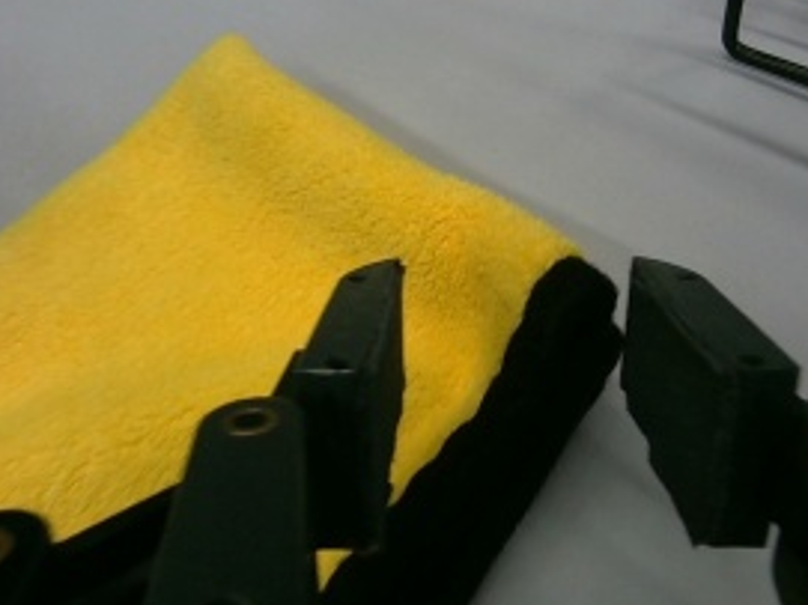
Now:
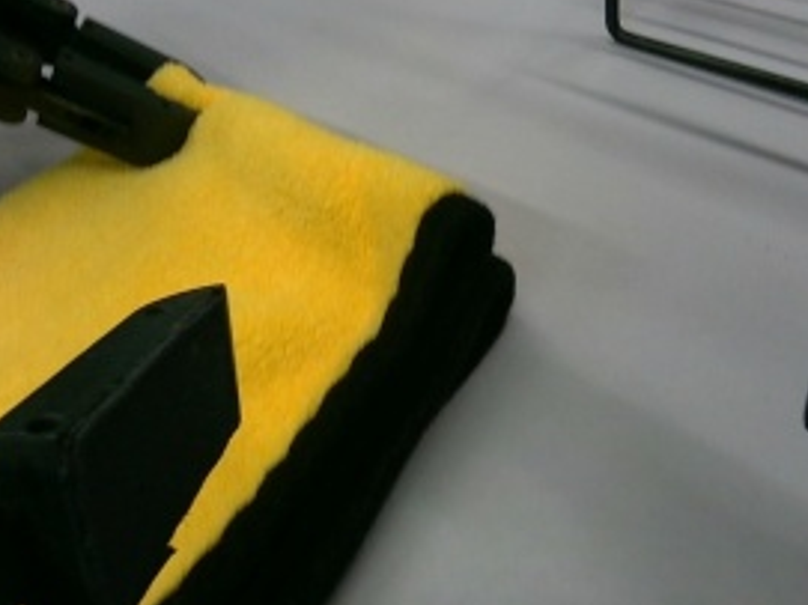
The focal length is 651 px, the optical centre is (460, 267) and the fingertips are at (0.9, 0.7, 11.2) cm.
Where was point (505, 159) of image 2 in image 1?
[600, 188]
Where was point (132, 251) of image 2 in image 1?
[190, 287]
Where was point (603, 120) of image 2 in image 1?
[713, 148]
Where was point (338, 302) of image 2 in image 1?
[428, 365]
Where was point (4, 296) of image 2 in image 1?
[43, 321]
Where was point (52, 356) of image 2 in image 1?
[97, 404]
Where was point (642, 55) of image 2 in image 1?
[763, 74]
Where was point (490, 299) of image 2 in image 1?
[590, 392]
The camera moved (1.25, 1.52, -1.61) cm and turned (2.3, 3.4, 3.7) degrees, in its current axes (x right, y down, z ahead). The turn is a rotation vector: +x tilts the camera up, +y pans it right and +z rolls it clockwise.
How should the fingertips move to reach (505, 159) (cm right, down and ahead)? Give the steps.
Same point in image 1: (600, 188)
Lens distortion: small
With the camera's turn undone = (600, 188) rotated by (-2.3, -3.4, -3.7) degrees = (555, 208)
Shift in x = 555 - 505 = 50 px
Pixels from centre = 555 - 460 = 95 px
Depth = (focal length * move right - pixels from centre * move ahead) / shift = (651 * 1.25 - 95 * (-1.61)) / 50 = (813.75 - (-152.95)) / 50 = 966.7 / 50 = 19.3 cm
Right of the camera = (x - centre x) * depth / focal length = (505 - 460) * 19.3 / 651 = 1.3 cm
Down from the camera = (y - centre y) * depth / focal length = (159 - 267) * 19.3 / 651 = -3.2 cm
Offset = (right, down, depth) - fingertips = (1.3, -3.2, 19.3) - (0.9, 0.7, 11.2) = (0.4, -3.9, 8.1) cm
Is that point where the fingertips would close? no
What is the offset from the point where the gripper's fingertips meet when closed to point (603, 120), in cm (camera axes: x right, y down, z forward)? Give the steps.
Same point in image 1: (713, 148)
Lens distortion: small
With the camera's turn undone = (713, 148) rotated by (-2.3, -3.4, -3.7) degrees = (661, 163)
Shift in x = 661 - 603 = 58 px
Pixels from centre = 661 - 460 = 201 px
Depth = (focal length * move right - pixels from centre * move ahead) / shift = (651 * 1.25 - 201 * (-1.61)) / 58 = (813.75 - (-323.61)) / 58 = 1137.36 / 58 = 19.6 cm
Right of the camera = (x - centre x) * depth / focal length = (603 - 460) * 19.6 / 651 = 4.3 cm
Down from the camera = (y - centre y) * depth / focal length = (120 - 267) * 19.6 / 651 = -4.4 cm
Offset = (right, down, depth) - fingertips = (4.3, -4.4, 19.6) - (0.9, 0.7, 11.2) = (3.4, -5.1, 8.4) cm
Is that point where the fingertips would close? no
